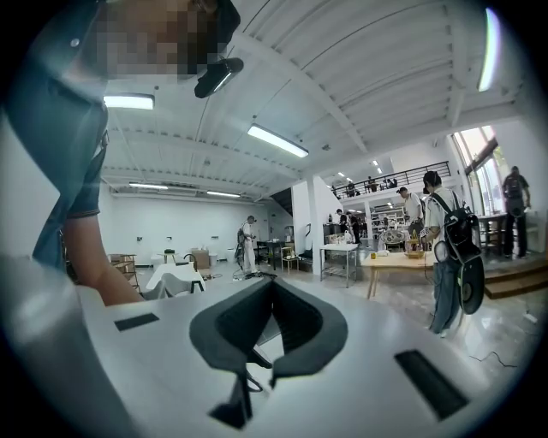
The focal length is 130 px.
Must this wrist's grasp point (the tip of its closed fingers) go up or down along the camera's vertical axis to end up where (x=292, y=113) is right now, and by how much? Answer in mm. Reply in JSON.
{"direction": "up", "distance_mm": 1588}

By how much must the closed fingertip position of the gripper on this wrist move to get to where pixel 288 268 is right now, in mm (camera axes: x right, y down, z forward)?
(367, 1436, 3478)

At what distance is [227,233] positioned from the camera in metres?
4.981

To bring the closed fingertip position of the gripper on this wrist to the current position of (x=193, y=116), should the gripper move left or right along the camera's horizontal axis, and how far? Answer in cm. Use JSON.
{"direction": "left", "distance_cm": 119.9}

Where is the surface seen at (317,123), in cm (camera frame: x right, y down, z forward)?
(68.3, -153.5, 181.0)

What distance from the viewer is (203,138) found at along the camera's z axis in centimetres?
195.4

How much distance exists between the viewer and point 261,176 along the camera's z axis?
3884 millimetres

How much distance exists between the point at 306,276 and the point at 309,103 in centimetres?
346.8

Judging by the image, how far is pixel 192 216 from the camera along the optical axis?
14.185 feet

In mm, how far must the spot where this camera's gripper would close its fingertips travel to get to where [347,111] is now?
2398

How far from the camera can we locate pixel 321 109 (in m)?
1.508

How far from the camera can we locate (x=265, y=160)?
2.959 meters

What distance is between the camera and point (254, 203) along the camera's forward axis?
17.094 feet

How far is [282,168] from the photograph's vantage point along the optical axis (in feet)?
10.785

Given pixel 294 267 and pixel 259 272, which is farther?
pixel 294 267

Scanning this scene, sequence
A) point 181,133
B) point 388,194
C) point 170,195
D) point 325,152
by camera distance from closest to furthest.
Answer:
point 181,133 → point 325,152 → point 170,195 → point 388,194

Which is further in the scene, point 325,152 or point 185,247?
point 185,247

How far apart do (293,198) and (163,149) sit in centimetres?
362.3

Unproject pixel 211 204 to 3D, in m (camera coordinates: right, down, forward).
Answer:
(-2.467, -0.461, 4.708)

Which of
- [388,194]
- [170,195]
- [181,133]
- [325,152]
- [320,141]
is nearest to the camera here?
[181,133]

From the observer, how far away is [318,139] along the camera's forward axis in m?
2.211

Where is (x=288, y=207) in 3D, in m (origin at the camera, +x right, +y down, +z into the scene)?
(0.487, -0.365, 5.024)

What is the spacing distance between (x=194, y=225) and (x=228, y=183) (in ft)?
6.732

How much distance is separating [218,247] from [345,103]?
5517 mm

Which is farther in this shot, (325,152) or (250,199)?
(250,199)

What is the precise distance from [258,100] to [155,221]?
4898mm

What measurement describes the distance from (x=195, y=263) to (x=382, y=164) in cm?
764.9
